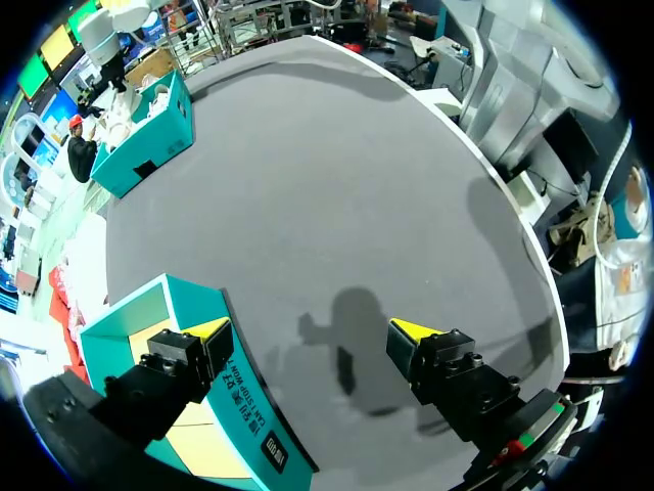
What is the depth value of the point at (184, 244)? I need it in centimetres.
About 36.5cm from the camera.

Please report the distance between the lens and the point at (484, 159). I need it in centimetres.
I'd say 40.0cm.

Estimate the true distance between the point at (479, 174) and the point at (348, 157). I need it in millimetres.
308mm

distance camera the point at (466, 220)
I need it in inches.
Somewhere near 13.3in.

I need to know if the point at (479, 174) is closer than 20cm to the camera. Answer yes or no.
no

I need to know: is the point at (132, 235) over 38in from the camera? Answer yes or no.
no

